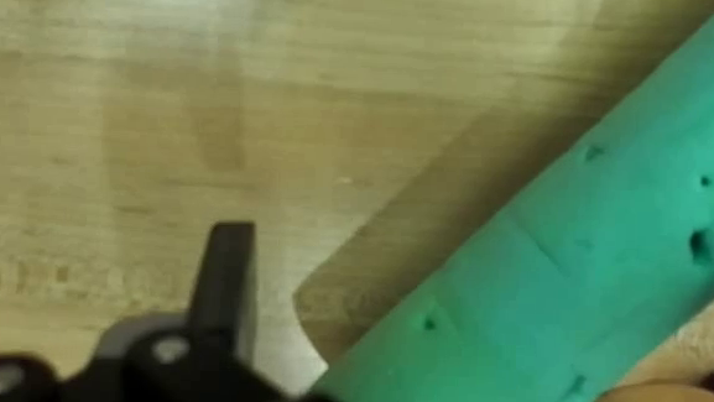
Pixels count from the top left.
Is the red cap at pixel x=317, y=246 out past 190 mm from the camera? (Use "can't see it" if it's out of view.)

can't see it

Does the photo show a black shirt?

no

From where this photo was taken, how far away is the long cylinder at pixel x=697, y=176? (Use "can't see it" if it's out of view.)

The long cylinder at pixel x=697, y=176 appears at a camera distance of 147 mm.

